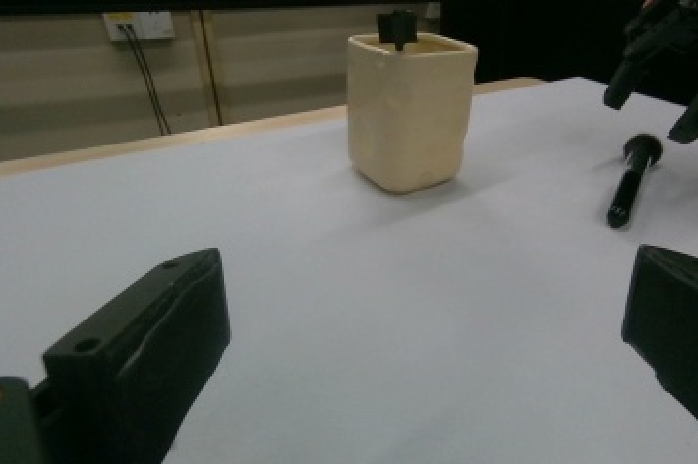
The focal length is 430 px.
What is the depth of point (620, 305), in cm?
25.0
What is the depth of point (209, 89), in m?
1.391
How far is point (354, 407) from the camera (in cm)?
18.8
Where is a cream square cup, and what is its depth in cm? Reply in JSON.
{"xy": [409, 85], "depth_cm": 29.4}
